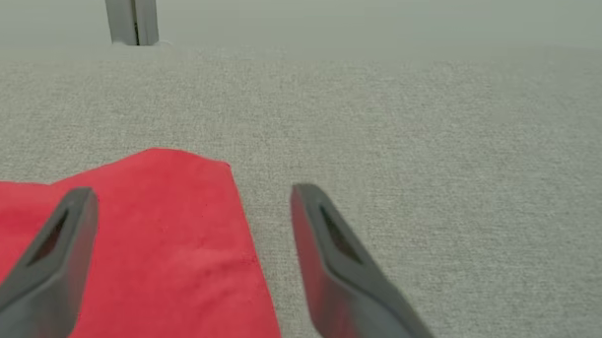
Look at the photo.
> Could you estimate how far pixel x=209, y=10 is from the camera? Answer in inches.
27.4 inches
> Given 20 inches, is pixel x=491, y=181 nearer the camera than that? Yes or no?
Yes
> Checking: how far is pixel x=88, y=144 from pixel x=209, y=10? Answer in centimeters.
46.7 centimeters
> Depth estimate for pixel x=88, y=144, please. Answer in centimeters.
28.3 centimeters
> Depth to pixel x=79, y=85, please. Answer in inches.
13.5 inches
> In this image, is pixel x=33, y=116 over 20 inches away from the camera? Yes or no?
No
